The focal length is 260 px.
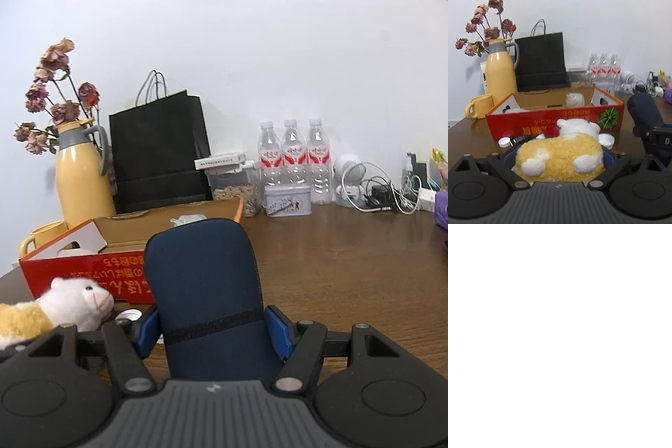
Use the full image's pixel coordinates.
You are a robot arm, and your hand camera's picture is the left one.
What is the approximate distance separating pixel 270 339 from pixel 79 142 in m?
0.613

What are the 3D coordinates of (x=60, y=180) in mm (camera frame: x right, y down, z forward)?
(-394, -116, 524)

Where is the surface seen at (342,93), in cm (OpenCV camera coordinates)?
(31.8, -35.7, 57.6)

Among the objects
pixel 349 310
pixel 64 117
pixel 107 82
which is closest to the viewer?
pixel 349 310

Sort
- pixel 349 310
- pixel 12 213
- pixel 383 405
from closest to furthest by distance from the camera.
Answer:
pixel 383 405 → pixel 349 310 → pixel 12 213

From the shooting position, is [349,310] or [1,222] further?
[1,222]

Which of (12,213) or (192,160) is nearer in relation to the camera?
(192,160)

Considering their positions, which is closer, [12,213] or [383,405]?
[383,405]

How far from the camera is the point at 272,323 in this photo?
0.374 feet

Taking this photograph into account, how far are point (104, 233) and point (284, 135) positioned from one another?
1.650 ft

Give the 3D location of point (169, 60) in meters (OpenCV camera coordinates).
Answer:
(-0.155, -0.489, 0.637)

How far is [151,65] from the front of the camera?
65.0 cm

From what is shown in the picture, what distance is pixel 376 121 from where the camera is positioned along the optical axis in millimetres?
574

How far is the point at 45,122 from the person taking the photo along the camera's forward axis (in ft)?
2.539

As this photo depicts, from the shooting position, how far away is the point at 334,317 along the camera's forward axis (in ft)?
0.713

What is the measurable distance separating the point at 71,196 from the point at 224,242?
1.766 feet

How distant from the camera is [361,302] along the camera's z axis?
22.8cm

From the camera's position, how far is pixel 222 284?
12.6 centimetres

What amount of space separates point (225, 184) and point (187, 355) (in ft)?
1.652

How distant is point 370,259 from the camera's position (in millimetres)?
313

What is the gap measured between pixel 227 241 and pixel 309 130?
0.597 m

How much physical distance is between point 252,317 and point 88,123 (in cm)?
61.6

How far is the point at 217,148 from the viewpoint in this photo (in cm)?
69.6
